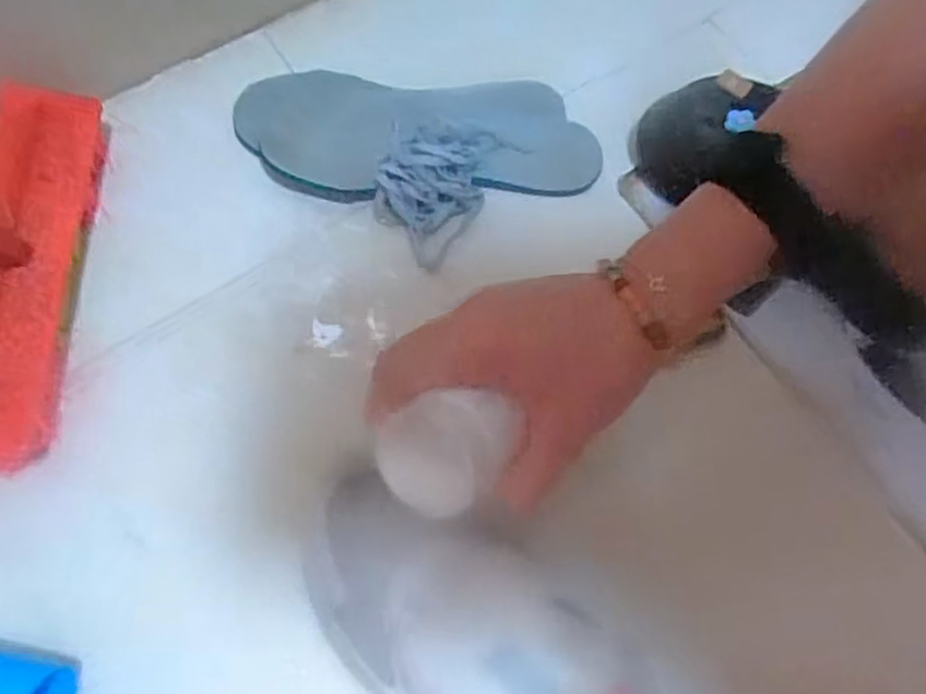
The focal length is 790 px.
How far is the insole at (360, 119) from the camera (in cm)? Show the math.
Endpoints: (234, 135), (596, 137)
True size ≈ 24.6 cm
Size in pixels = √((596 − 234)² + (137 − 135)²) = 362 px
Depth = focal length × true size ÷ size in pixels = 790 × 24.6 ÷ 362 = 53.7 cm
